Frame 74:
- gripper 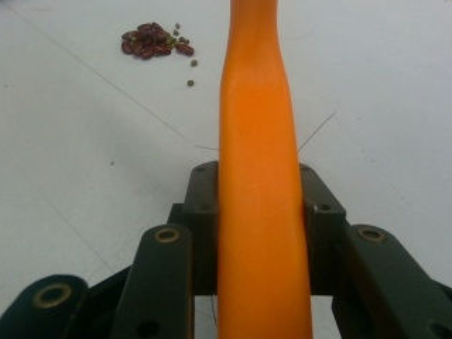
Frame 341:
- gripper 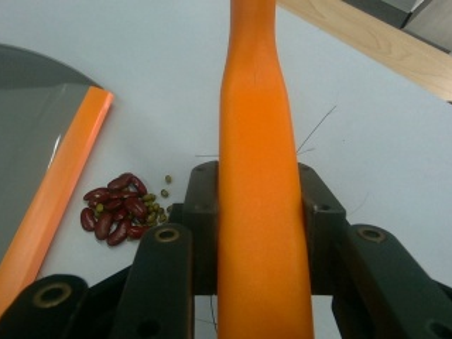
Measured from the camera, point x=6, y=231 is 7 in away.
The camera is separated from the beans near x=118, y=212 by 7 in.
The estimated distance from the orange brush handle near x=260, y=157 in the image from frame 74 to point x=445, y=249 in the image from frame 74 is 6 in.
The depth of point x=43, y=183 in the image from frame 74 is 8 in.
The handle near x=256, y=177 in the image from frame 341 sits 3 in from the camera.
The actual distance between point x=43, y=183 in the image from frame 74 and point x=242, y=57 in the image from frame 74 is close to 6 in.
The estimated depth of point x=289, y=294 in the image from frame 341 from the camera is 3 in.
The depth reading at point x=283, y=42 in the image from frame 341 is 11 in.
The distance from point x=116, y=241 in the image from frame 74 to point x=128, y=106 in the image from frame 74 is 4 in.
